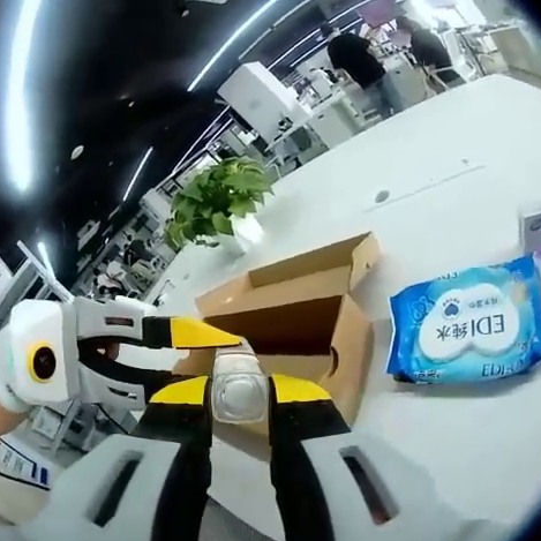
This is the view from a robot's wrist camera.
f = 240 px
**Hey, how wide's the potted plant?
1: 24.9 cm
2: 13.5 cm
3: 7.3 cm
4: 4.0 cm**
1

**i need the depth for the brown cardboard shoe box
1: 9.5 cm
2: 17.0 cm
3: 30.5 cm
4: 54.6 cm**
3

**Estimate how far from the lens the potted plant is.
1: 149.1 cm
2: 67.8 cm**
2

